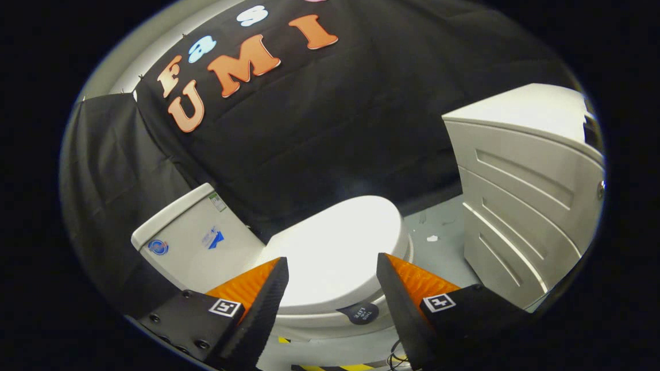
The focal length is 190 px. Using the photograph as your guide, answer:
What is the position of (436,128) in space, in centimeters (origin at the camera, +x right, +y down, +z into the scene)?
(68.8, -42.1, 100.1)

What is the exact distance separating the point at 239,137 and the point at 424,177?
129.5cm

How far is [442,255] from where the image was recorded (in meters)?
0.79

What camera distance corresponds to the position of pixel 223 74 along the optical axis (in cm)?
82.5

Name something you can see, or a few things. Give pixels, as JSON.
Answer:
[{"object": "white cabinet", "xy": [524, 201]}, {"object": "small dark round sticker", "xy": [359, 312]}]

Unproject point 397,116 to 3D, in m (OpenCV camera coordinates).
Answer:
(0.406, -0.474, 0.985)

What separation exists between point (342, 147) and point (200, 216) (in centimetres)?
87.6

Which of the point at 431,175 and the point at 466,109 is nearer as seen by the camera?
the point at 466,109

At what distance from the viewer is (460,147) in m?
0.36

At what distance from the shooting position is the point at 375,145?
1.08 metres

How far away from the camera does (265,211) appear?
1380mm

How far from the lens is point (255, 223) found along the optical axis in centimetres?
145.4

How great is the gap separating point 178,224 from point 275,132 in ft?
2.77

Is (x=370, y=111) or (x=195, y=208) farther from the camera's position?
(x=370, y=111)

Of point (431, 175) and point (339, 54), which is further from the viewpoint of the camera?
point (431, 175)

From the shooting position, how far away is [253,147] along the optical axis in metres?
1.10

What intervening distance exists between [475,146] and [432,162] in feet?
3.05

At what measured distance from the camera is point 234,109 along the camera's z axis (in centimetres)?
96.5
